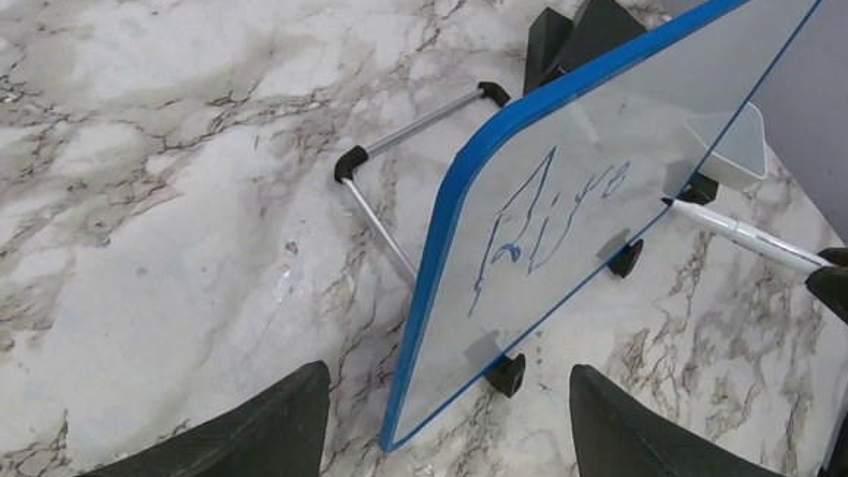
Operator: Would the marker at (744, 235) have to move rightward in the picture to reach its centre?
Robot: no
Operator: Where should a robot be, right or left of the marker at (744, 235), to push it away from the side edge of the picture it's nearest?
Robot: right
Operator: Which vertical edge of the frame is the closest one to the whiteboard at (559, 184), right or left?
Robot: right
